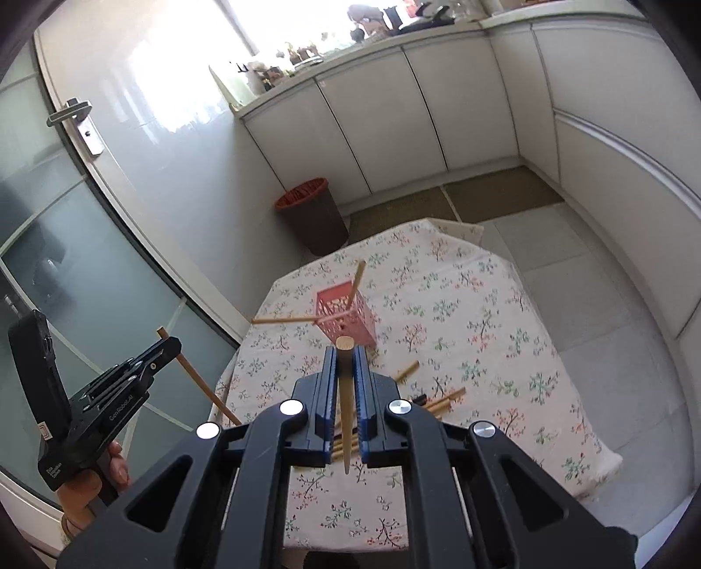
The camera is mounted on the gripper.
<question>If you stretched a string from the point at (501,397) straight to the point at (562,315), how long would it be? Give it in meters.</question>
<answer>~0.462 m</answer>
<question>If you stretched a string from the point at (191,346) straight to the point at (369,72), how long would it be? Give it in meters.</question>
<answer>~1.179 m</answer>
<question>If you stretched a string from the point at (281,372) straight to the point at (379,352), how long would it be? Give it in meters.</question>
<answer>~0.204 m</answer>
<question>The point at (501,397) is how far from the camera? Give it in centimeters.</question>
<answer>~30.5 cm</answer>
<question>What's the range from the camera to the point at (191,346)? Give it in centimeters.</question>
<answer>~51.7 cm</answer>
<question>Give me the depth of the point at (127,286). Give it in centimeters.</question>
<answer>~40.0 cm</answer>
